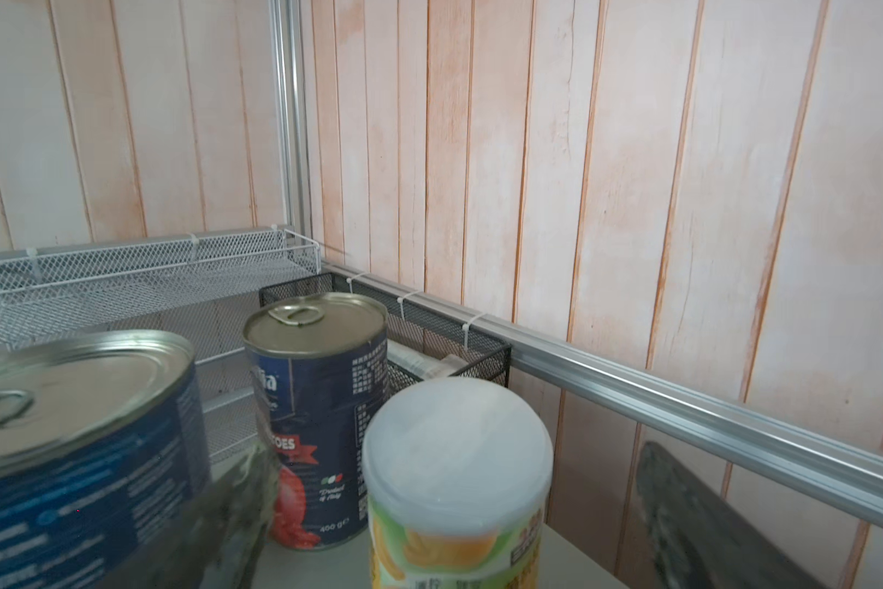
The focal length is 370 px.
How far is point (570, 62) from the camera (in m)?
0.336
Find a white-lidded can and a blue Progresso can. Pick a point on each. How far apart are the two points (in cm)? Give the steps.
White-lidded can: pixel (457, 478), depth ≈ 12.6 cm
Blue Progresso can: pixel (69, 444), depth ≈ 10.4 cm
Difference in the image plane ≈ 11.3 cm
Depth difference = 12.6 − 10.4 = 2.2 cm
Distance = √(difference in the image plane² + depth difference²) = √(11.3² + 2.2²) = 11.5 cm
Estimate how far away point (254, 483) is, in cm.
8.2
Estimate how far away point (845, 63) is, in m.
0.226
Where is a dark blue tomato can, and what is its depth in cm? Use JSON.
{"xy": [318, 416], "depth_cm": 17.3}
